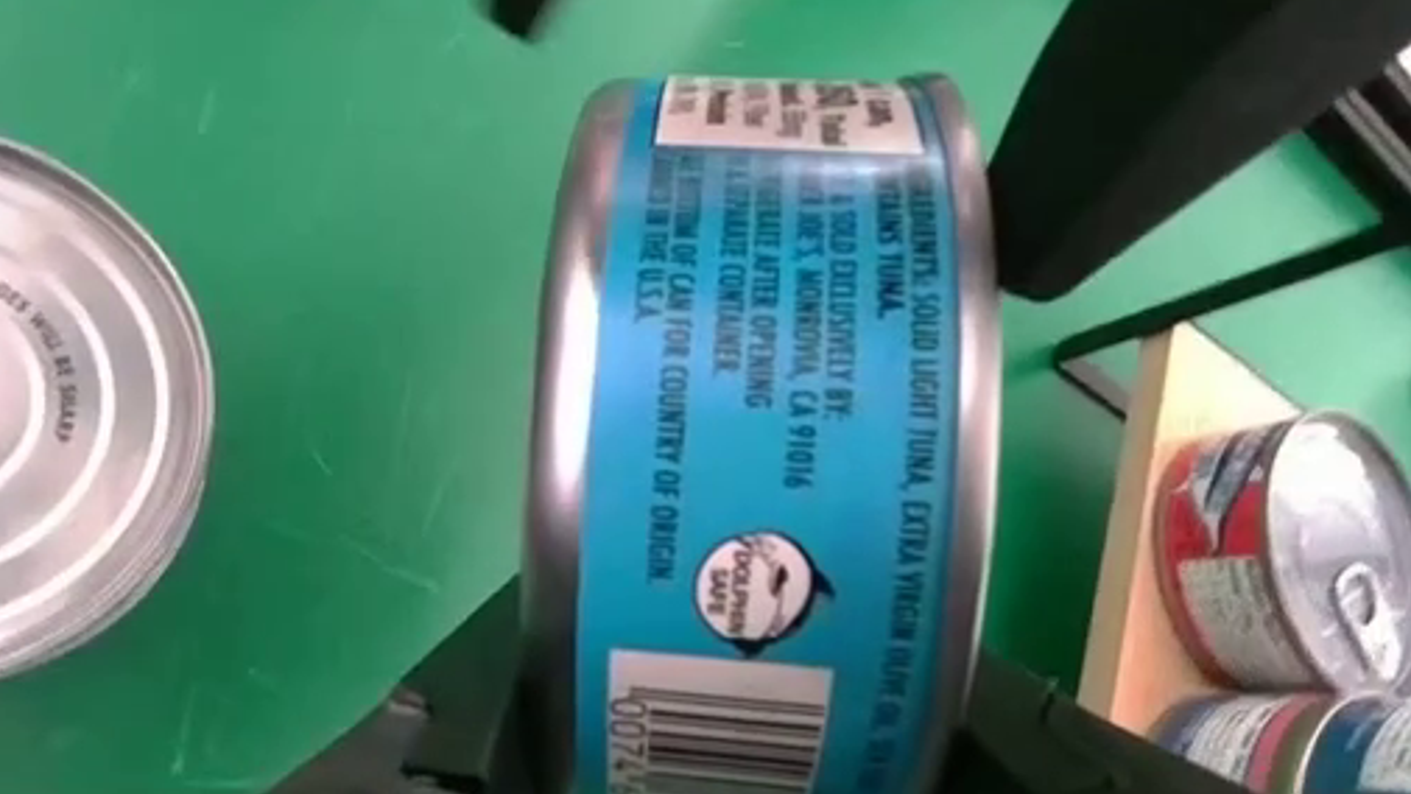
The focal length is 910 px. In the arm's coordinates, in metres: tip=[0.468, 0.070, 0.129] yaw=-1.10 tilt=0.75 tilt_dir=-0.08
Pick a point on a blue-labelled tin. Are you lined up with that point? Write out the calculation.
Blue-labelled tin: at (764, 423)
Spot straight below the gripper: (687, 622)
Offset right in the image ≈ -0.018 m (as if seen from straight overhead; perspective puts the point's pixel right of the landing spot)
Offset up in the image ≈ 0.010 m
Image right, in the arm's axes = (cos(yaw), sin(yaw)) = (cos(-1.10), sin(-1.10)) = (0.454, -0.891)
Image up, in the arm's axes = (-sin(yaw), cos(yaw)) = (0.891, 0.454)
Move = offset right · image right + offset up · image up = -0.018 · (0.454, -0.891) + 0.010 · (0.891, 0.454) = (0.001, 0.021) m
Goal = tip + move = (0.468, 0.070) + (0.001, 0.021) = (0.469, 0.091) m
Distance to move = √(0.001² + 0.021²) = 0.021 m
Lined up (within 0.02 m)? 0.021 ≥ 0.02, so no
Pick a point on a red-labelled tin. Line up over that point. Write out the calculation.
Red-labelled tin: at (1300, 577)
Spot straight below the gripper: (687, 622)
Offset right in the image ≈ 0.225 m
Offset up in the image ≈ 0.025 m
Image right, in the arm's axes = (cos(yaw), sin(yaw)) = (cos(-1.10), sin(-1.10)) = (0.454, -0.891)
Image up, in the arm's axes = (-sin(yaw), cos(yaw)) = (0.891, 0.454)
Move = offset right · image right + offset up · image up = 0.225 · (0.454, -0.891) + 0.025 · (0.891, 0.454) = (0.124, -0.189) m
Goal = tip + move = (0.468, 0.070) + (0.124, -0.189) = (0.592, -0.119) m
Distance to move = √(0.124² + (-0.189)²) = 0.226 m
Lined up before moving (within 0.02 m)? 0.226 ≥ 0.02, so no
